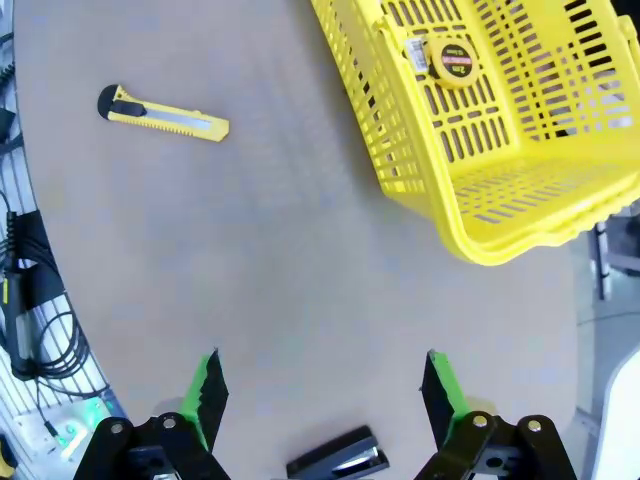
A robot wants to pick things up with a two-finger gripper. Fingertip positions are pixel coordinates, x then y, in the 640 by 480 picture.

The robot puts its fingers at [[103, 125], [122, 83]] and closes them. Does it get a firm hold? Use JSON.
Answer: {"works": false, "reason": "off_balance"}

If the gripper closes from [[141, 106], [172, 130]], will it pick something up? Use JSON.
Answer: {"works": false, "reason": "too_narrow"}

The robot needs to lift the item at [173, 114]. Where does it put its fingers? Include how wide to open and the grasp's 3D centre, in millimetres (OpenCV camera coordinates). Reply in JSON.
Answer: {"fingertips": [[148, 140], [166, 96]], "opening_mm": 47, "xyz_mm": [-160, -127, 315]}

